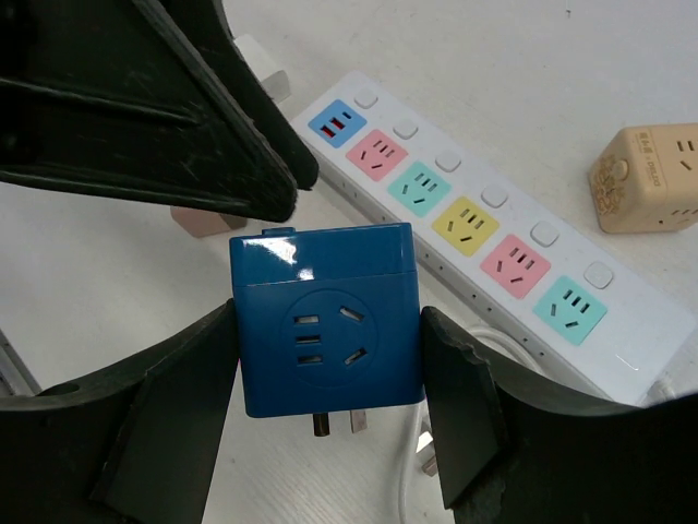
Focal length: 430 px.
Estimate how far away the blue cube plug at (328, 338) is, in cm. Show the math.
True size ≈ 5.7 cm
Edges: (320, 230), (335, 411)
Size in pixels = √((335 − 320)² + (411 − 230)²) = 182 px
Depth = focal length × true size / size in pixels = 430 × 5.7 / 182 = 13.5 cm
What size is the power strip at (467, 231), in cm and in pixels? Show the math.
True size ≈ 29.6 cm
Edges: (304, 111), (660, 373)
Size in pixels = √((660 − 304)² + (373 − 111)²) = 442 px
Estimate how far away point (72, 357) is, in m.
0.313
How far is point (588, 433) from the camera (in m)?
0.048
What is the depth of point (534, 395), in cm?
7.5
